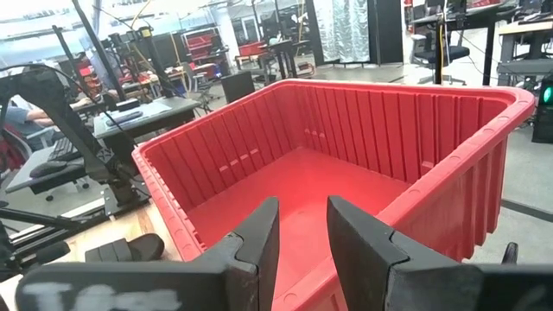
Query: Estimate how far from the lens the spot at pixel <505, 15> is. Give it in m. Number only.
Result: 2.44
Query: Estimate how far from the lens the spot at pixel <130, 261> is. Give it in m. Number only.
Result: 0.52
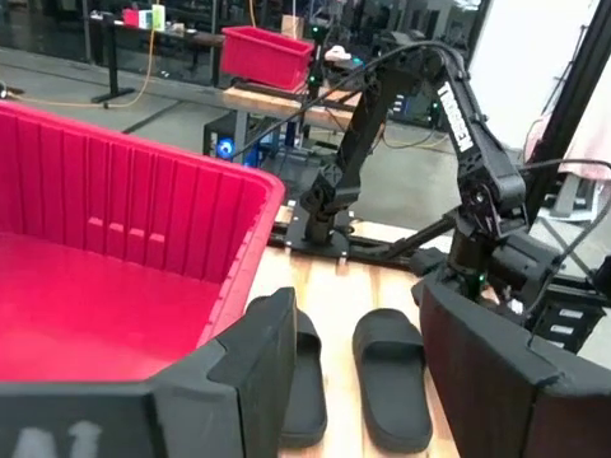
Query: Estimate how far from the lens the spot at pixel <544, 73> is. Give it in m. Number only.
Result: 4.75
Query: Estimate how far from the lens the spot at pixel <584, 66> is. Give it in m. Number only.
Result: 0.62
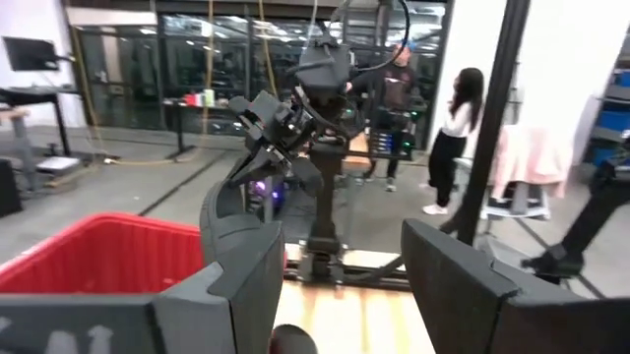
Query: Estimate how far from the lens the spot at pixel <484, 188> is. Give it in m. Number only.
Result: 0.76
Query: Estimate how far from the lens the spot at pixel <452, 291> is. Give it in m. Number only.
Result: 0.07
